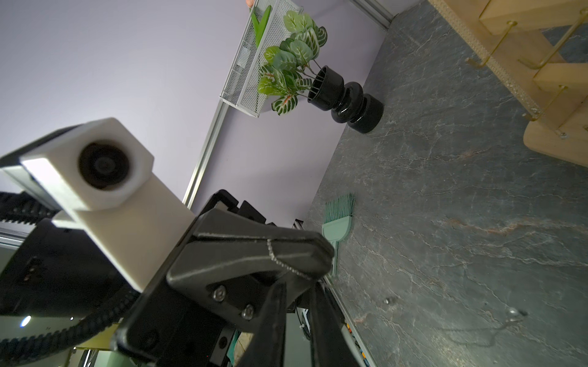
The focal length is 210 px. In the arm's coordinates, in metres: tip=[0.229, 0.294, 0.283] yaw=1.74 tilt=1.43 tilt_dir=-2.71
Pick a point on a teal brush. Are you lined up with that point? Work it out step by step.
Teal brush: pixel (339, 222)
Spot straight below the gripper: (564, 352)
Gap right in the image ≈ -0.244 m
Gap up in the image ≈ 0.275 m
Image right, in the arm's axes = (cos(yaw), sin(yaw)) = (cos(1.74), sin(1.74)) = (-0.168, 0.986)
Image up, in the arm's axes = (-sin(yaw), cos(yaw)) = (-0.986, -0.168)
Move = gap right * image right + gap up * image up = -0.244 * (-0.168, 0.986) + 0.275 * (-0.986, -0.168) = (-0.230, -0.287) m
Target = tip + move = (0.229, 0.294) + (-0.230, -0.287) = (-0.001, 0.007) m
Distance to move = sqrt((-0.230)^2 + (-0.287)^2) = 0.368 m
Lined up (within 0.02 m)? 0.368 >= 0.02, so no
